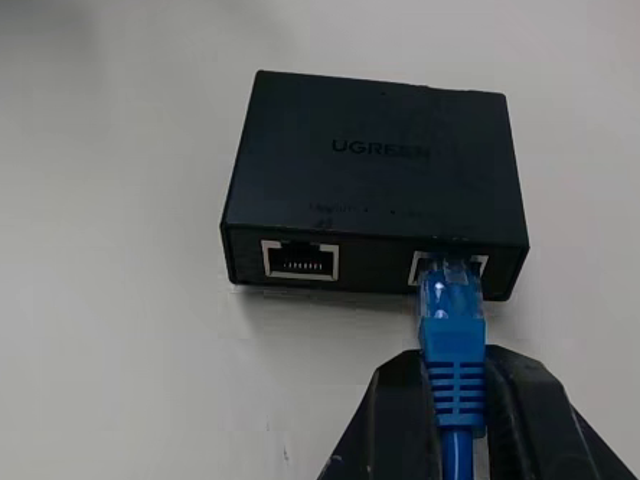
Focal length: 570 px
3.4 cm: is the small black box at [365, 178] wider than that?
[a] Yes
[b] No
a
